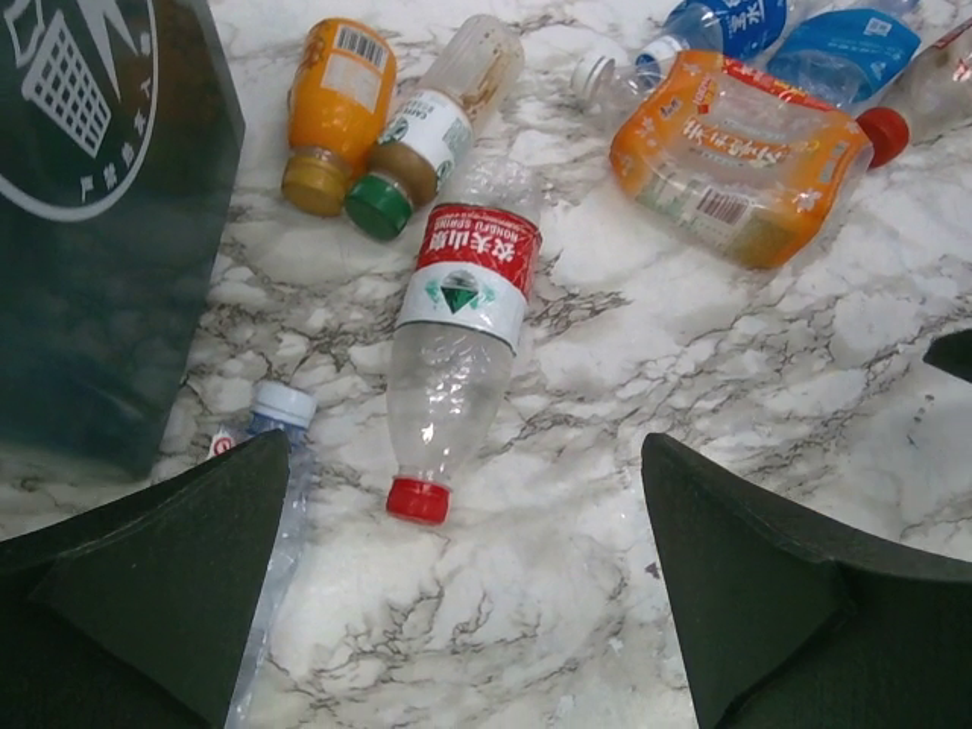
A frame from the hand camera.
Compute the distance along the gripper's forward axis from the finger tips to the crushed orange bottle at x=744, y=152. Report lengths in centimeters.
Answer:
27.7
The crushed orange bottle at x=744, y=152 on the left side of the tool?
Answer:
No
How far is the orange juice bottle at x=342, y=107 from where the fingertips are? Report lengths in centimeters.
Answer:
29.6
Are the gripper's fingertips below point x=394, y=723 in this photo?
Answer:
No
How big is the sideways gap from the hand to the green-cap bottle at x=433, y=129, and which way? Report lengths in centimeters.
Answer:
2.9 left
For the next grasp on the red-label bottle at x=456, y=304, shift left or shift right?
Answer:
left
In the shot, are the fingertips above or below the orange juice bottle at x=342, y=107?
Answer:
Below
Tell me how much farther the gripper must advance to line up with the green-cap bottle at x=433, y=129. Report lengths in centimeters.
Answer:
27.2
